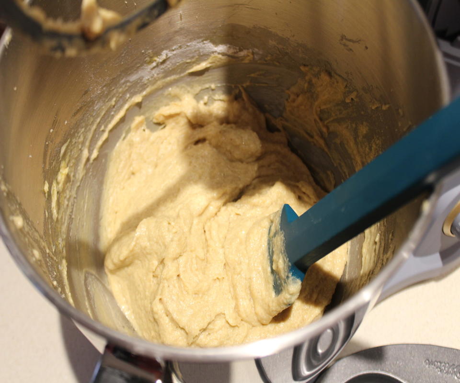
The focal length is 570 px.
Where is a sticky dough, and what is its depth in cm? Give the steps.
Location: (206, 226)
Edges: (181, 95), (231, 343)
Apparent size = √((231 - 181)² + (343 - 95)²) = 253 px
Physical size ≈ 15.0 cm
Distance from the camera = focal length · physical size / apparent size = 570 · 15.0 / 253 = 33.8 cm
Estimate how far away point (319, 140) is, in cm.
34.6
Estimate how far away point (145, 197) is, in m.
0.351
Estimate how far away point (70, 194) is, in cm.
32.0
